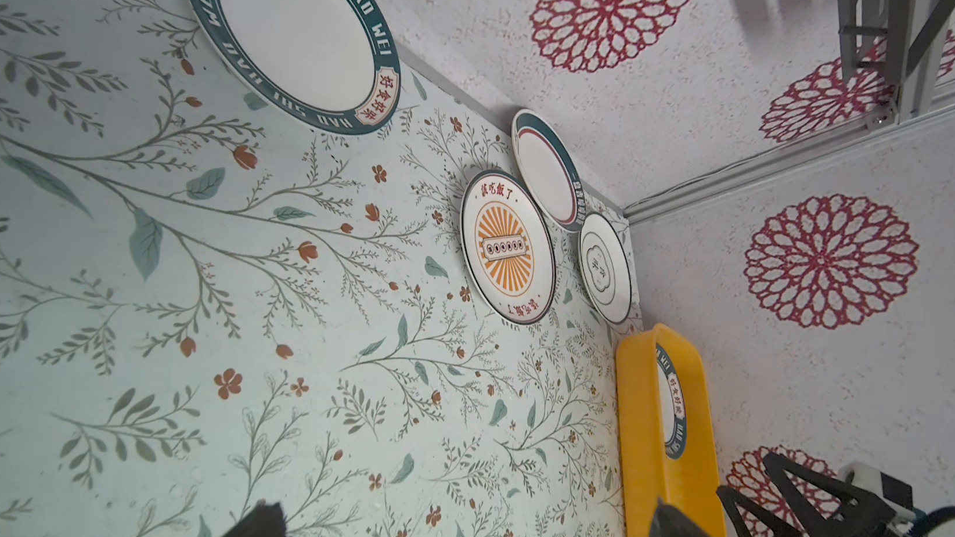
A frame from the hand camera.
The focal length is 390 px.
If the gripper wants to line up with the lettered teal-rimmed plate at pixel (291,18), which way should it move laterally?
left
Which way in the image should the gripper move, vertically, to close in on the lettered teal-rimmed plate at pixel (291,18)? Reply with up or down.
up
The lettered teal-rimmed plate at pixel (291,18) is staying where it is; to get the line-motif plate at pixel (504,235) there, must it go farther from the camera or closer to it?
closer
